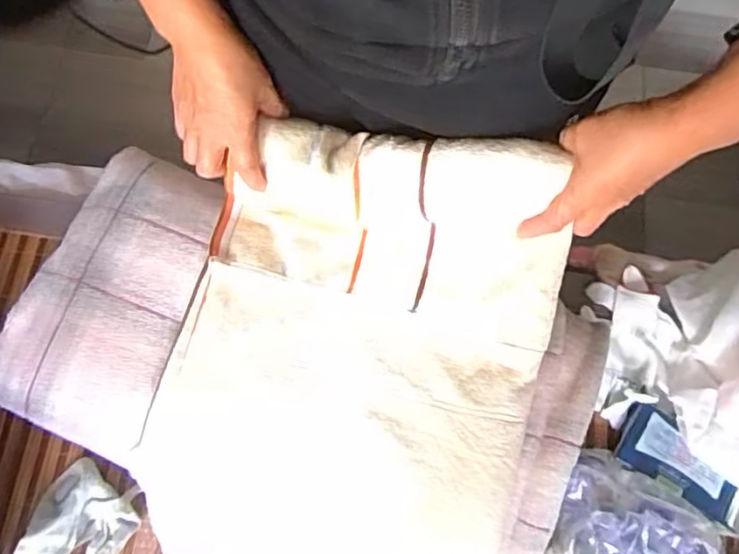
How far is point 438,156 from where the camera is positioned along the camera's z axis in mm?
519

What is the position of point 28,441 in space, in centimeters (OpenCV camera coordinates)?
(-35.2, 16.9, 63.8)

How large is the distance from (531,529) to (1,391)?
1.588ft

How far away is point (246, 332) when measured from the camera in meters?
0.577

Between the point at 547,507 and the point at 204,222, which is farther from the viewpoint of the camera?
the point at 204,222

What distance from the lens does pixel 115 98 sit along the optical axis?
54.44 inches

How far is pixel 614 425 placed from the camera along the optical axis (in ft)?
2.218

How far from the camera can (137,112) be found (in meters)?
1.413

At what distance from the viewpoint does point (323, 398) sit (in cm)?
56.7

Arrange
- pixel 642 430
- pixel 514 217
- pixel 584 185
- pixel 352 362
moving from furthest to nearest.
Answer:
pixel 642 430, pixel 352 362, pixel 514 217, pixel 584 185

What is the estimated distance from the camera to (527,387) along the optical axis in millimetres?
553

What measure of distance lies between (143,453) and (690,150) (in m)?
0.502

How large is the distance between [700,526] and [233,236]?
1.683 ft

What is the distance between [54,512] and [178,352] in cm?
20.4

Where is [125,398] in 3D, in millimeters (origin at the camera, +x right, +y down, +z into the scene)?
(-222, 110, 564)

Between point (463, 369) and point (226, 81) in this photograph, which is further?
point (463, 369)

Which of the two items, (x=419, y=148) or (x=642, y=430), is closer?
(x=419, y=148)

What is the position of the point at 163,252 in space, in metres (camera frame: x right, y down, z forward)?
(-0.200, -0.025, 0.601)

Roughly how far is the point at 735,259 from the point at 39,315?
717 millimetres

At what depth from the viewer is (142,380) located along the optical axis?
570 mm

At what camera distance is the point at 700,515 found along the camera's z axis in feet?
2.011

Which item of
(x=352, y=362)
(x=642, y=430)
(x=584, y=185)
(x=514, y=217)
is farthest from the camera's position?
(x=642, y=430)

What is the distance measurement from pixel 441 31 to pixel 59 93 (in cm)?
125.5
